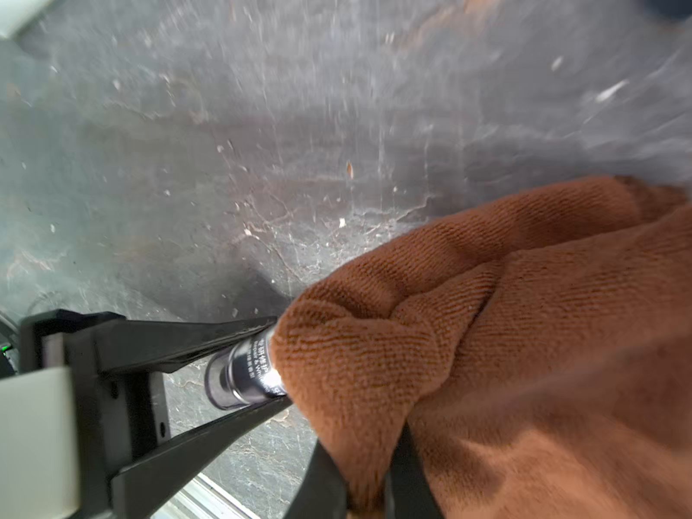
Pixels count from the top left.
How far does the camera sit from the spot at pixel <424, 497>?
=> Estimated at 6.4 centimetres.
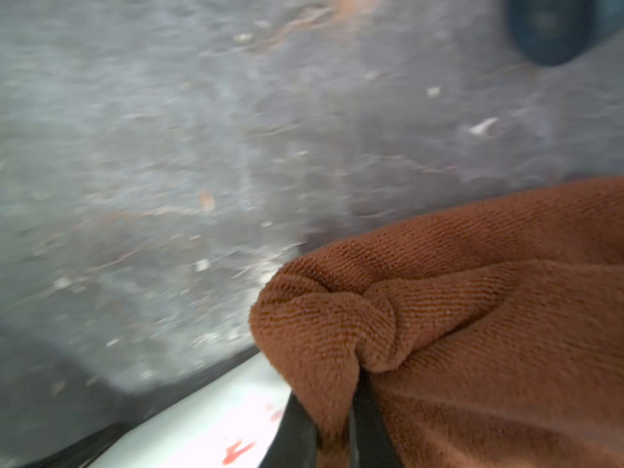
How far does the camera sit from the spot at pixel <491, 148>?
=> Estimated at 8.4 centimetres.
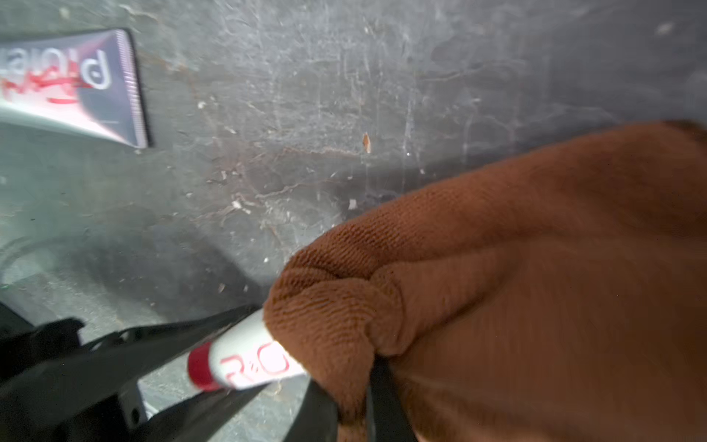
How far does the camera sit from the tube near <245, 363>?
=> Estimated at 11.5 centimetres.
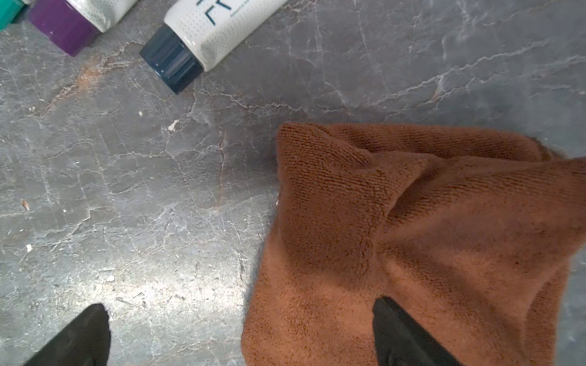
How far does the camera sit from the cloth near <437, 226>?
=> Estimated at 14.4 centimetres.
